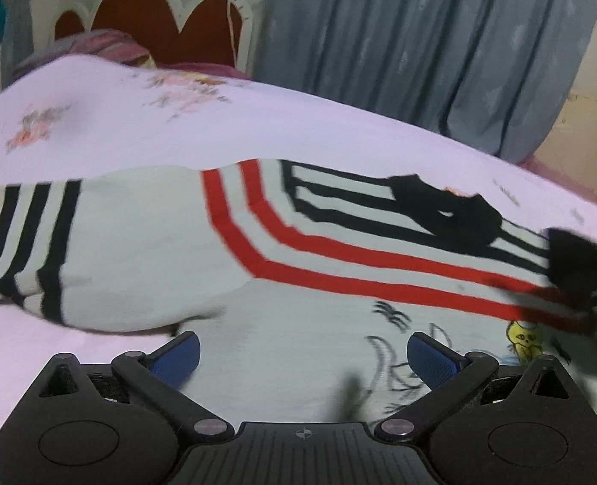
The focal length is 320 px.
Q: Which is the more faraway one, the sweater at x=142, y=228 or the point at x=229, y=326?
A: the sweater at x=142, y=228
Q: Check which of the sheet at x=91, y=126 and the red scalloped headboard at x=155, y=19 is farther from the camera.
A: the red scalloped headboard
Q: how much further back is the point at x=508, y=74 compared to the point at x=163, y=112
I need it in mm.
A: 750mm
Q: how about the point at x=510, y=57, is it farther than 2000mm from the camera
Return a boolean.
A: false
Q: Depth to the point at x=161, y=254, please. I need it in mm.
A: 219mm
